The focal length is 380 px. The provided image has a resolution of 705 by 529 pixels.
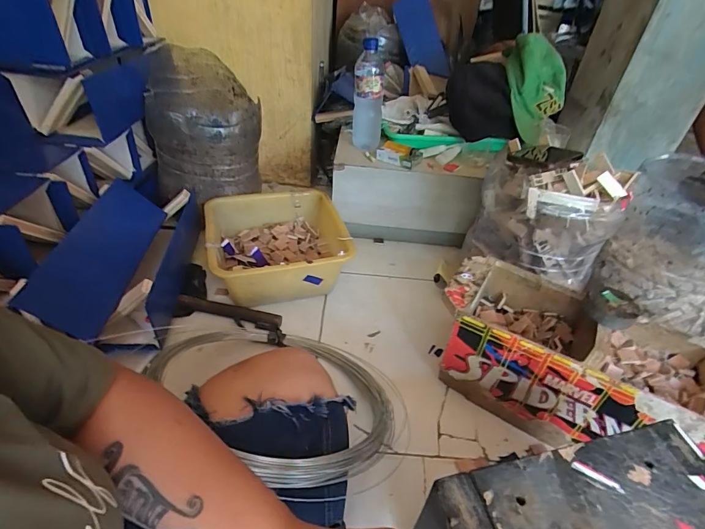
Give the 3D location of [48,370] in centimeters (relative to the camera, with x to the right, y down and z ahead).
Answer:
(-18.8, 6.5, 23.8)

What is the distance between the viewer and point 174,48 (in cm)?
83.1

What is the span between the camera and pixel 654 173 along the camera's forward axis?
75.2 cm

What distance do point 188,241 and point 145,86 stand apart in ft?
1.14

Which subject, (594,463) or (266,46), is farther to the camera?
(266,46)

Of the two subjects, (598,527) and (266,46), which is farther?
(266,46)

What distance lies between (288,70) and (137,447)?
2.917ft

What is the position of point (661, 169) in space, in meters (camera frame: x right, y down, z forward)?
(0.601, -0.184, 0.748)

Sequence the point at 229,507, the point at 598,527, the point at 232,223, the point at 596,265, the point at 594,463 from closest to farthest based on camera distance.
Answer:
the point at 229,507, the point at 598,527, the point at 594,463, the point at 596,265, the point at 232,223

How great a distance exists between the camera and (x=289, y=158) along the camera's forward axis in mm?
1085

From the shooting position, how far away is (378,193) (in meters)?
0.90

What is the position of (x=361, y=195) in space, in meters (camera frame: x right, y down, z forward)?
(0.021, -0.162, 0.905)

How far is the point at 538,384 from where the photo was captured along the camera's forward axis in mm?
543

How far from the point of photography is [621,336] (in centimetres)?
59.6

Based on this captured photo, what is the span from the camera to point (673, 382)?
1.734ft

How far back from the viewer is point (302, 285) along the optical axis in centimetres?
75.2

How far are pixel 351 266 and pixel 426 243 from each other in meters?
0.22

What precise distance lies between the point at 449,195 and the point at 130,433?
77.4cm

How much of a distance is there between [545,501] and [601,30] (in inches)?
47.62

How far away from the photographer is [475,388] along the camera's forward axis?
0.61m

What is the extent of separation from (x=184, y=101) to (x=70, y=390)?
2.740 feet

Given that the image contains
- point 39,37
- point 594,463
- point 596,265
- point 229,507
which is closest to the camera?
point 229,507
